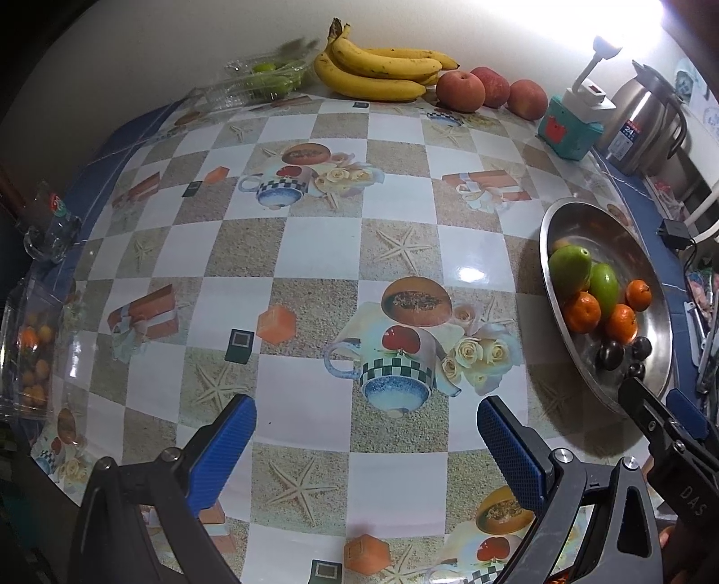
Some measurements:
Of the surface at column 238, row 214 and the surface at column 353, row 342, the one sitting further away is the surface at column 238, row 214.
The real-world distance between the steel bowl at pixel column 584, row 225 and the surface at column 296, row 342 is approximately 13.0 inches.
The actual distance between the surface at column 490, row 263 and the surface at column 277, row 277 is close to 7.0 inches.
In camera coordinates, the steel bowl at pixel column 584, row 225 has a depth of 9.1 inches.
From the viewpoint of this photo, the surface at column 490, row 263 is 8.6 inches away.
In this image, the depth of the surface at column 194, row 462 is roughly 2.4 inches.
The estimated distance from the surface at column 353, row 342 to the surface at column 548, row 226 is 7.8 inches.
